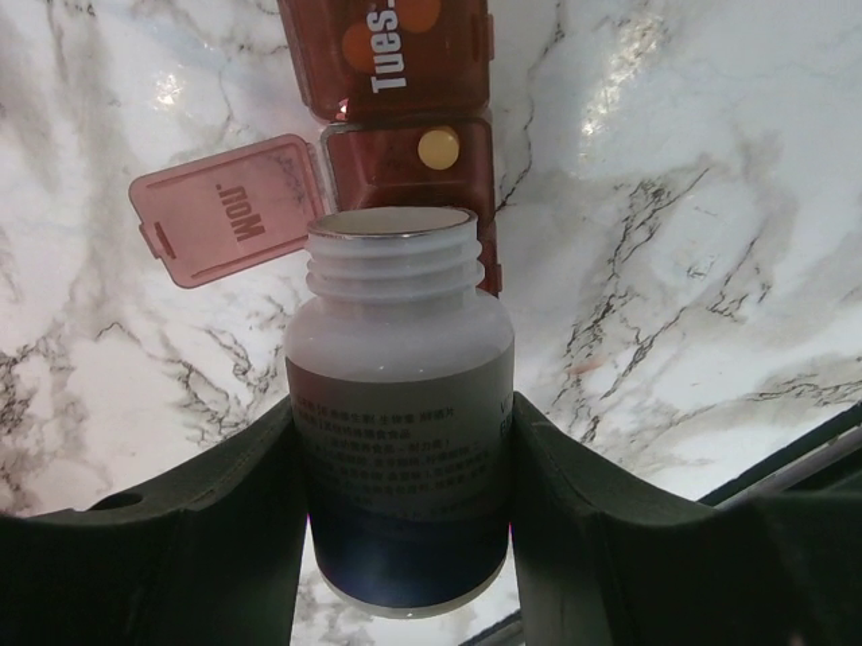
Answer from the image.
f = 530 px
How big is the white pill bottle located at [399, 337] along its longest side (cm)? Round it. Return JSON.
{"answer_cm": 9}
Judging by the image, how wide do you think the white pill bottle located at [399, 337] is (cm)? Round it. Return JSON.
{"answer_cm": 5}
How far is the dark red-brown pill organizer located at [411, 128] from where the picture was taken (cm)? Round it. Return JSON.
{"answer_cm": 12}
